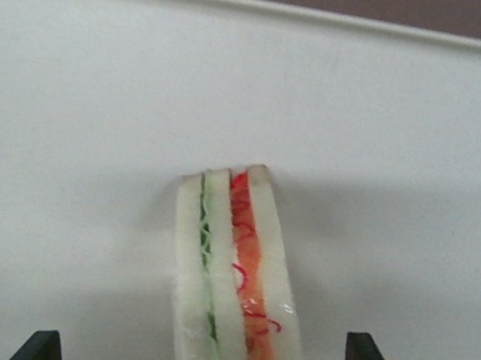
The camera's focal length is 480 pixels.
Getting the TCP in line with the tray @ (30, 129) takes 9 centimeters left and 7 centimeters up.
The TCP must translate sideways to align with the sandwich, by 1 centimeter right.
